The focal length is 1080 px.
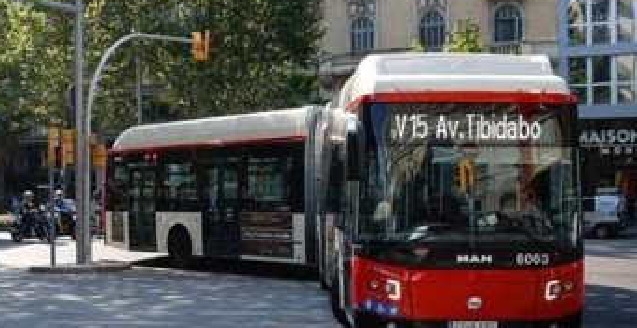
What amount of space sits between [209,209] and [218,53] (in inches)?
708

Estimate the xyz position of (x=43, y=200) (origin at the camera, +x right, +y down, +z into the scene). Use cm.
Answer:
(-1428, 189, 5550)

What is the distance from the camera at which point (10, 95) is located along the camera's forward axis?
51048mm

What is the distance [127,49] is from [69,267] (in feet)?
66.9

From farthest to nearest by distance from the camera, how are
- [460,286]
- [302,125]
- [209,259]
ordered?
[209,259]
[302,125]
[460,286]

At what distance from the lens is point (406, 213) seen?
10917 mm

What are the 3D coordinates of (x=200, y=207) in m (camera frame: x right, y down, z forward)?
(-2.45, 0.90, 22.27)

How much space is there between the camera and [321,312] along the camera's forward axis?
49.8ft

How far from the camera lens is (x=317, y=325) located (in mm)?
13699

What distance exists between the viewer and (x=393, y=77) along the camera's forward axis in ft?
37.3

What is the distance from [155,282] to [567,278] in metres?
11.0

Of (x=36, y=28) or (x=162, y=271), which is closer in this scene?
(x=162, y=271)

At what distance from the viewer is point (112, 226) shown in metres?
25.0

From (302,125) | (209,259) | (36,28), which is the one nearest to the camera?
(302,125)

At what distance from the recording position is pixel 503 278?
10.8 m

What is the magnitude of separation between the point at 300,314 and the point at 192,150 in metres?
8.19

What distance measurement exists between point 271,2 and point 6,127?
2280 cm

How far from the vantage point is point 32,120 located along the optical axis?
54.7 m

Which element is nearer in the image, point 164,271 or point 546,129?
point 546,129

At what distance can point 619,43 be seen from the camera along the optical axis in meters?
46.3

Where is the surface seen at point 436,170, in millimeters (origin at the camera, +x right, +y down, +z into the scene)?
(1181, 66, 10971)

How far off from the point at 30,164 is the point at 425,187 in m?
55.0

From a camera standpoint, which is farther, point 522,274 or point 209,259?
point 209,259
